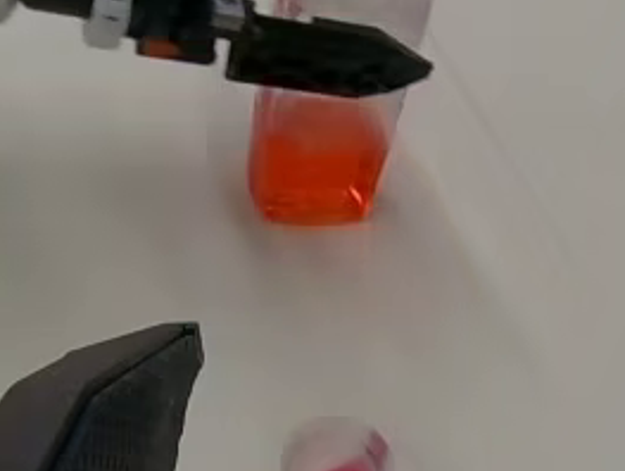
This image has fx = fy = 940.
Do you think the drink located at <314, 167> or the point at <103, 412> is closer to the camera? The point at <103, 412>
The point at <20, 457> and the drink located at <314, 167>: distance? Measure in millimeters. 342 millimetres
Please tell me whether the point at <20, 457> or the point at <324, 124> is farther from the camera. The point at <324, 124>
